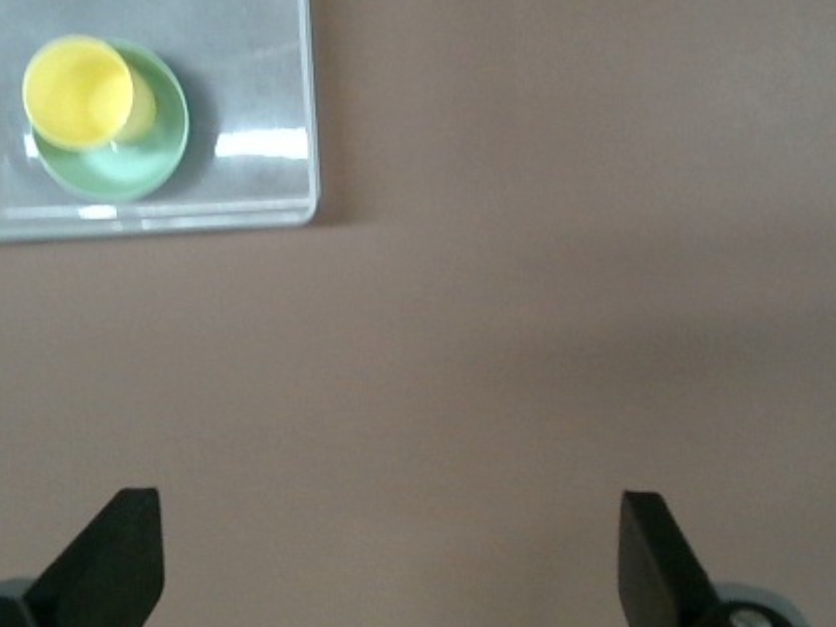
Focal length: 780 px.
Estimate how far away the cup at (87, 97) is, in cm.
55.0
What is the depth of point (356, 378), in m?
0.652
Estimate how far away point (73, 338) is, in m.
0.644
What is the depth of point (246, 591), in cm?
66.5
